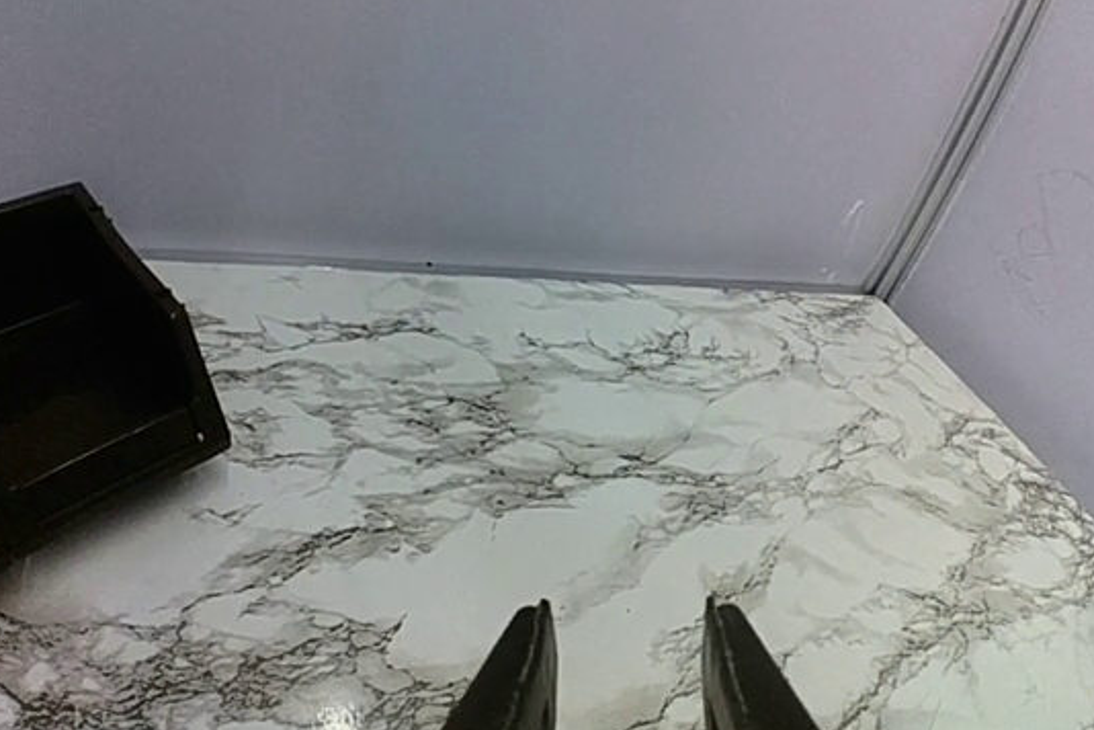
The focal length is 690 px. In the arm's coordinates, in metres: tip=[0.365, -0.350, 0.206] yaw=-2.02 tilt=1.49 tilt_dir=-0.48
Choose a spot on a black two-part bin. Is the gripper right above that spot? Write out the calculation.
Black two-part bin: pixel (85, 396)
Spot straight below the gripper: below the picture
Error right in the picture ~ -0.237 m
Error up in the picture ~ 0.164 m
Picture right, in the arm's axes = (cos(yaw), sin(yaw)) = (cos(-2.02), sin(-2.02)) = (-0.434, -0.901)
Picture up, in the arm's axes = (-sin(yaw), cos(yaw)) = (0.901, -0.434)
Move = error right * picture right + error up * picture up = -0.237 * (-0.434, -0.901) + 0.164 * (0.901, -0.434) = (0.251, 0.142) m
New position = tip + move = (0.365, -0.350) + (0.251, 0.142) = (0.616, -0.208) m
Distance to move = sqrt(0.251**2 + 0.142**2) = 0.288 m
Lined up (within 0.02 m)? 0.288 >= 0.02, so no
